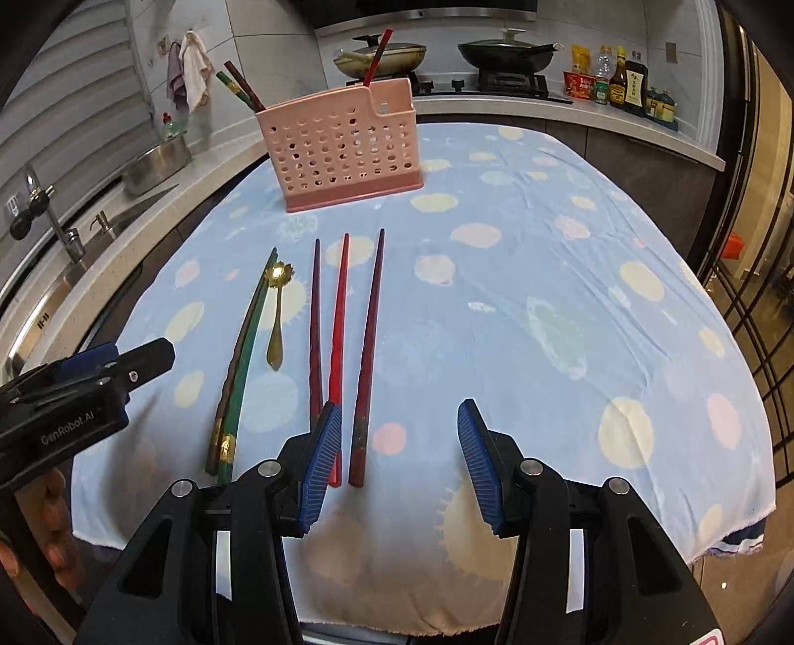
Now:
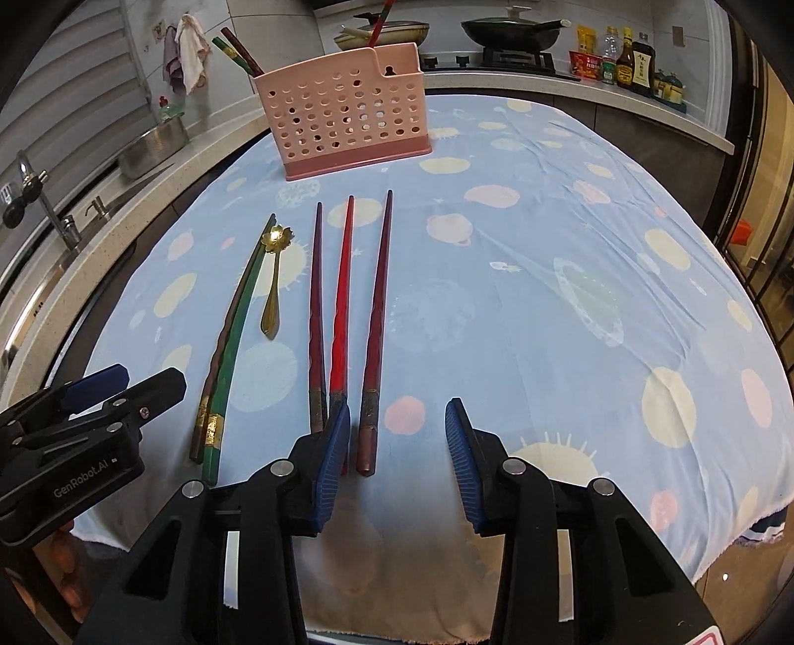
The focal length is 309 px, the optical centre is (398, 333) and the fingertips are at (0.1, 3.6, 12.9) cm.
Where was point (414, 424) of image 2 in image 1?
[396, 446]
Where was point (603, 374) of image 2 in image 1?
[564, 405]
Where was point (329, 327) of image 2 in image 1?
[326, 361]
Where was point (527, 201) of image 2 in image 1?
[508, 239]
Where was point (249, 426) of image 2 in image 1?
[258, 444]
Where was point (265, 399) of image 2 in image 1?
[271, 422]
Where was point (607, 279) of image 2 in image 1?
[576, 316]
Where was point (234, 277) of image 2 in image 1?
[240, 308]
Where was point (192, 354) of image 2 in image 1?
[204, 380]
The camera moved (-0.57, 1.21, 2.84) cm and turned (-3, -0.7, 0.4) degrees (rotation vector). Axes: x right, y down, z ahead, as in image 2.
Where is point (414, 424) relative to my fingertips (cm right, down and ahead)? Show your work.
In image 1: (396, 446)
Lens distortion: small
With the camera's turn undone = (396, 446) rotated by (3, 0.7, -0.4) degrees = (400, 428)
Shift in x = 400 − 414 = -14 px
Pixels from centre = 400 − 398 = 2 px
Depth = (focal length × move right − pixels from centre × move ahead) / shift = (309 × (-0.57) − 2 × 2.84) / (-14) = (-176.13 − 5.68) / (-14) = -181.81 / (-14) = 13.0 cm
Right of the camera ≈ 0.7 cm
Down from the camera ≈ 4.0 cm
Offset = (right, down, depth) − fingertips = (0.7, 4.0, 13.0) − (0.1, 3.6, 12.9) = (0.6, 0.4, 0.1) cm
Would closing now pinch that exact spot? yes
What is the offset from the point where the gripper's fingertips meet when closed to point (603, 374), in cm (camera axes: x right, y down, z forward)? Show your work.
In image 1: (564, 405)
Lens distortion: too large to triangulate
Depth by eye ≈ 13.3 cm
Right of the camera ≈ 10.6 cm
Down from the camera ≈ 2.1 cm
Offset = (right, down, depth) − fingertips = (10.6, 2.1, 13.3) − (0.1, 3.6, 12.9) = (10.5, -1.5, 0.4) cm
Would closing now pinch that exact spot? no
